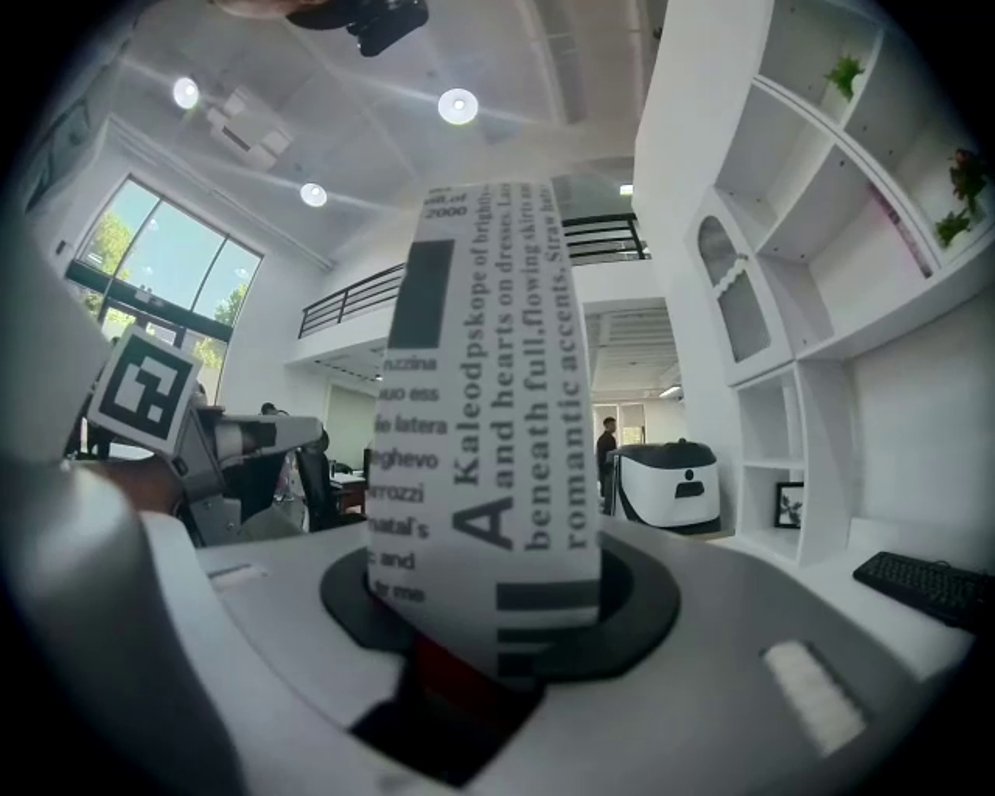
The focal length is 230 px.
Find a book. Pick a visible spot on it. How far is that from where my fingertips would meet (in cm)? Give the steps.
Where the fingertips would meet: pixel (486, 502), depth ≈ 10.7 cm
Book: pixel (490, 451), depth ≈ 6.3 cm
Forward = object depth − fingertip depth = 6.3 − 10.7 = -4.4 cm
Right of the fingertips ≈ 0.4 cm
Down from the fingertips ≈ -3.7 cm
Straight-line distance = √(forward² + right² + down²) = √((-4.4)² + 0.4² + (-3.7)²) = 5.8 cm
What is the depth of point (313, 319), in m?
3.797
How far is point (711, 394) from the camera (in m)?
1.139
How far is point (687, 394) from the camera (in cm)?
148.3
